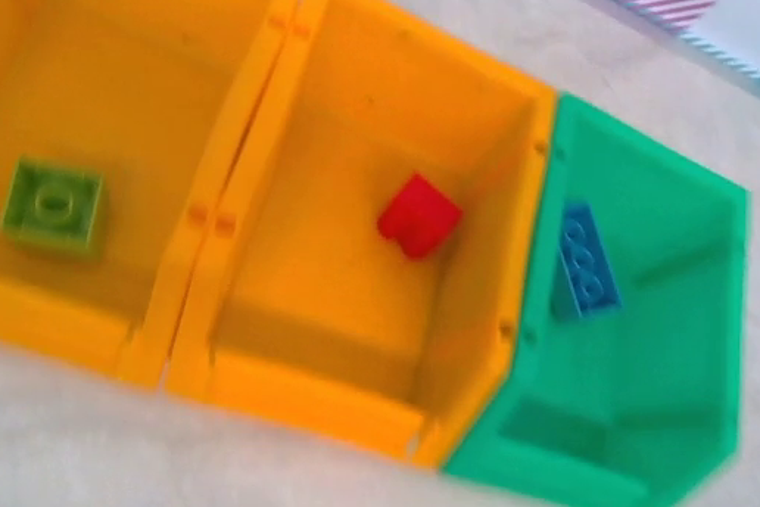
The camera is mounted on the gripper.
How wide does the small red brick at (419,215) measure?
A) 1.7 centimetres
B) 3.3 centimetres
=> B
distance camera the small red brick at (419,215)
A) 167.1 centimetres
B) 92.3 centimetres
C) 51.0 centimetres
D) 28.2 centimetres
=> D
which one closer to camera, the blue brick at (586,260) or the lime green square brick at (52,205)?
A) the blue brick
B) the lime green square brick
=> B
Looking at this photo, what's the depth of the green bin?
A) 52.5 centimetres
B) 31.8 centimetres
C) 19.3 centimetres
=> B
